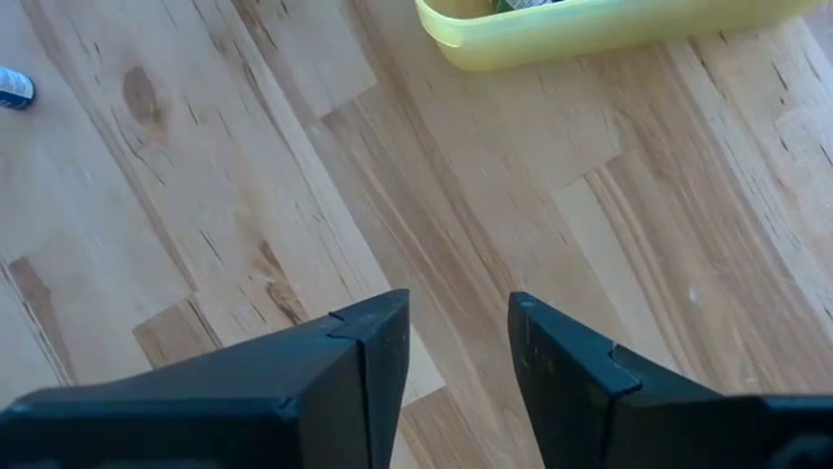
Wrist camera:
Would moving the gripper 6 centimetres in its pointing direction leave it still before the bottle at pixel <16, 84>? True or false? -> True
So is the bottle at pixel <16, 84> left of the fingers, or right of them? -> I'm going with left.
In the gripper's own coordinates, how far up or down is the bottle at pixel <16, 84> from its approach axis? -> Move the gripper 5.3 centimetres up.
